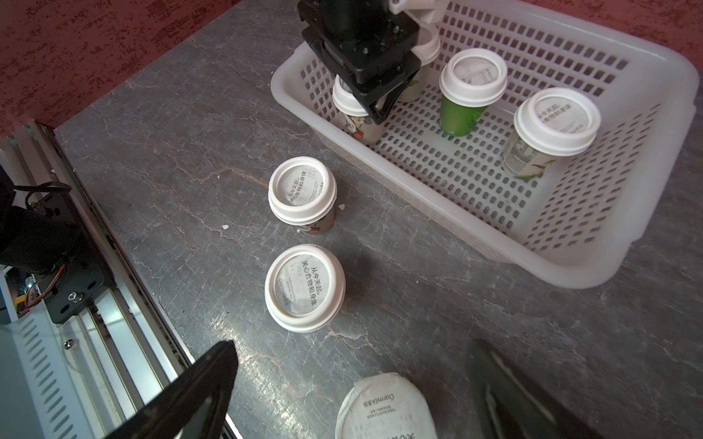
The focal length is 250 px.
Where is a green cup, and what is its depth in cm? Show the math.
Position in the image: (460, 117)
Edge pixels: (440, 113), (476, 122)
Size in the image = sqrt((476 - 440)**2 + (122 - 113)**2) = 37 px
True size ~ 4.5 cm
Depth = focal length * true size / size in the image = 250 * 4.5 / 37 = 30.4 cm
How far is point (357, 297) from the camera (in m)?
0.279
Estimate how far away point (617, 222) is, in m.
0.181
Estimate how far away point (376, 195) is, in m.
0.327
